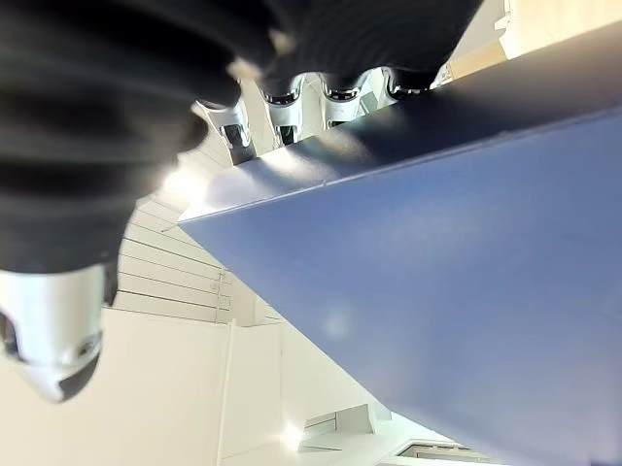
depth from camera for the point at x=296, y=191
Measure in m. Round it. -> approximately 0.08 meters
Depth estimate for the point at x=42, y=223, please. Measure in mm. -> approximately 73 millimeters
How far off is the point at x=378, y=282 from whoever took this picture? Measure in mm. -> approximately 84 millimeters
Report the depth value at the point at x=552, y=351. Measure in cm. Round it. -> approximately 7 centimeters
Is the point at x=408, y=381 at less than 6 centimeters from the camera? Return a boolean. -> false
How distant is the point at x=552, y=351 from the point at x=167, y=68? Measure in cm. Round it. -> approximately 10 centimeters
